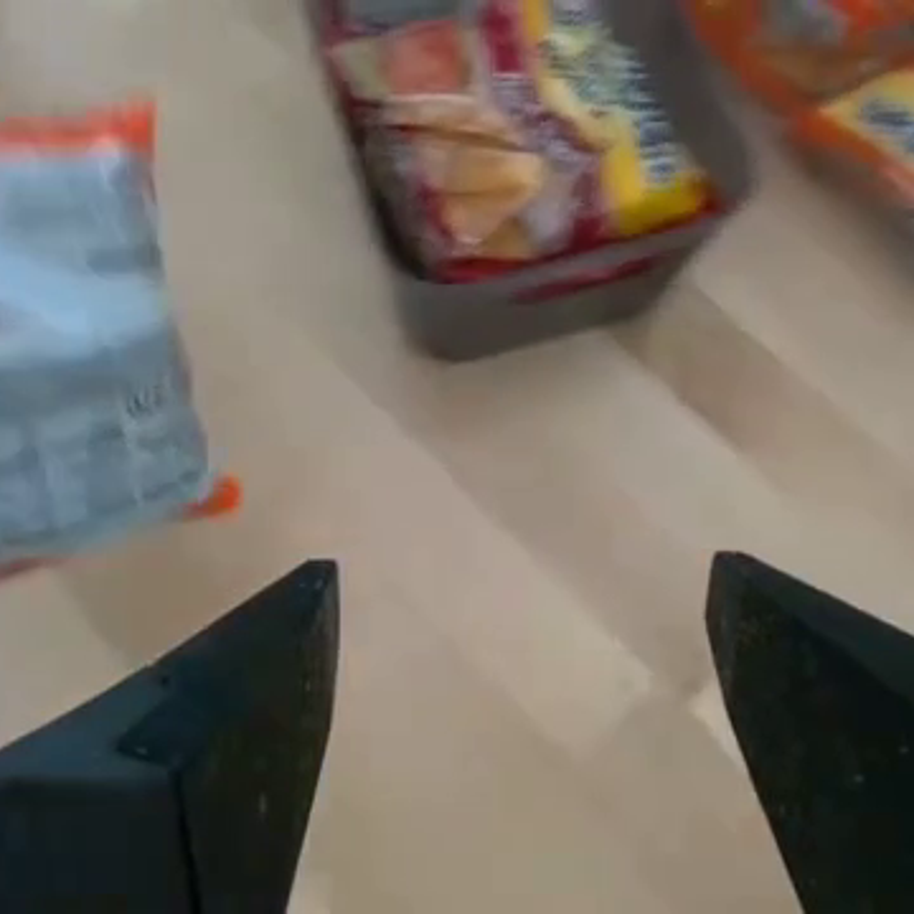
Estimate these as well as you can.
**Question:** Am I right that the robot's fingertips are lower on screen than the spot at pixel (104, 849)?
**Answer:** No.

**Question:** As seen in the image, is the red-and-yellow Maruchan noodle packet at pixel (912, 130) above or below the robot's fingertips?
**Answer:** The red-and-yellow Maruchan noodle packet at pixel (912, 130) appears above the robot's fingertips in the image.

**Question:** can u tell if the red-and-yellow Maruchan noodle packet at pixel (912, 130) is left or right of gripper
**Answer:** Right, as far as I can tell.

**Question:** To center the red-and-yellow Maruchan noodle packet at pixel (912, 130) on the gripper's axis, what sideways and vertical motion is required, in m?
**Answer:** Go 0.183 m right and 0.061 m up.

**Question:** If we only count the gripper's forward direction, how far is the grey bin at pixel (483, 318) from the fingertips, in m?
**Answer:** 0.222 m or so.

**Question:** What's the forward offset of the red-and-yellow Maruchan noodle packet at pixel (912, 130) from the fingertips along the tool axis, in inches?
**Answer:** 11.0 in more.

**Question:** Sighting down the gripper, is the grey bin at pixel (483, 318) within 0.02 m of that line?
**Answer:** Yes

